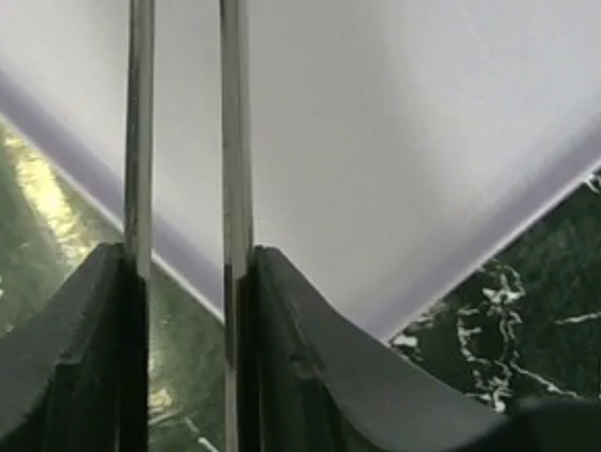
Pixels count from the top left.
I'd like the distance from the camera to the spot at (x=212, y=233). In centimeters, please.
29.1
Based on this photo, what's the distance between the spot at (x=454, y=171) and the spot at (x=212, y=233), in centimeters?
8.6
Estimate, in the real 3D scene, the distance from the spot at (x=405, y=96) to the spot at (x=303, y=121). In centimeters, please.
3.4
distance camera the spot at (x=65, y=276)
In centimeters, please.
30.1
